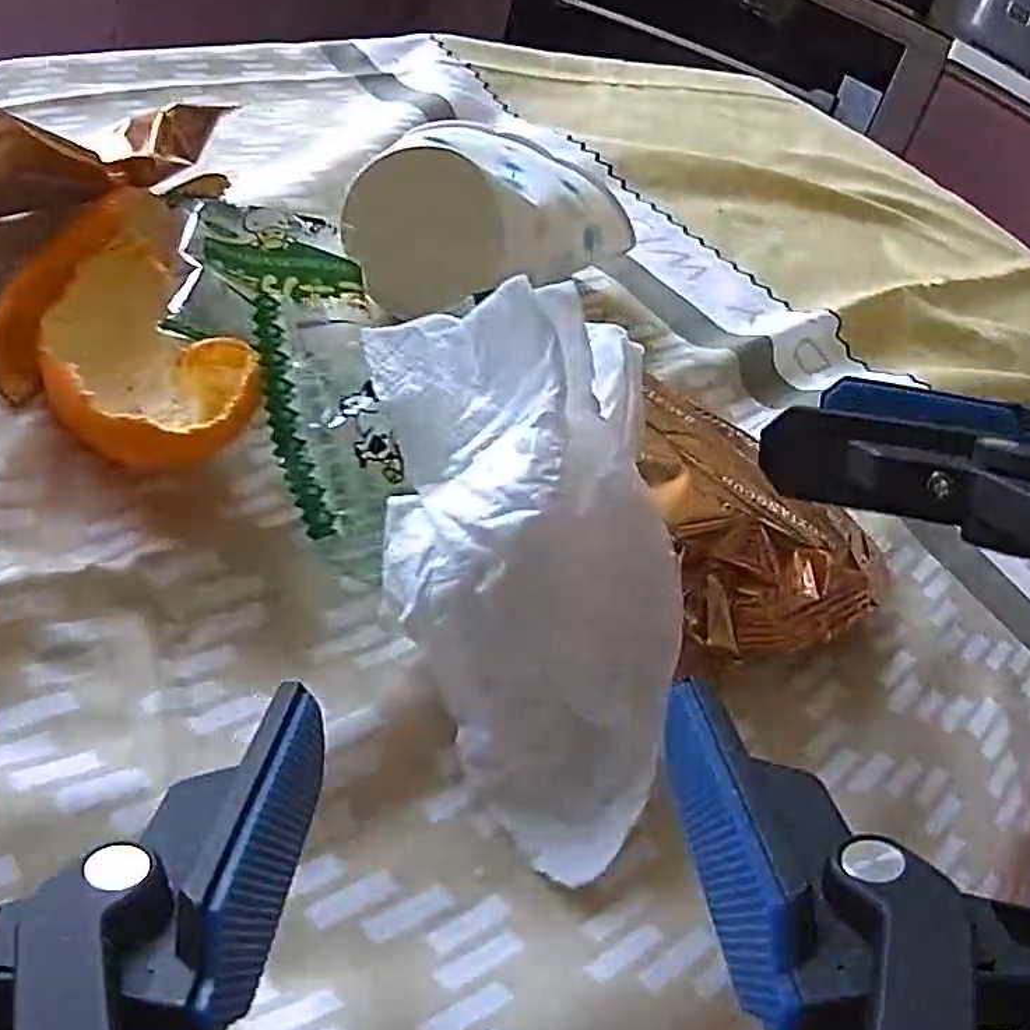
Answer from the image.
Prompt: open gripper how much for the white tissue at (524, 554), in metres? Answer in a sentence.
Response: The white tissue at (524, 554) is roughly 0.049 metres across.

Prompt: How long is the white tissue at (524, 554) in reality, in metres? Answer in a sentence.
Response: The estimated length of the white tissue at (524, 554) is 0.106 metres.

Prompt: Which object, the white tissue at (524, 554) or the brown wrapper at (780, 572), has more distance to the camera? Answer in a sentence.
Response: Between the white tissue at (524, 554) and the brown wrapper at (780, 572), the object deeper in the scene is the brown wrapper.

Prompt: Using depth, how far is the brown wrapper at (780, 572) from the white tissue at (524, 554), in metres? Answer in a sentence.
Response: The actual distance between the brown wrapper at (780, 572) and the white tissue at (524, 554) is close to 0.075 metres.

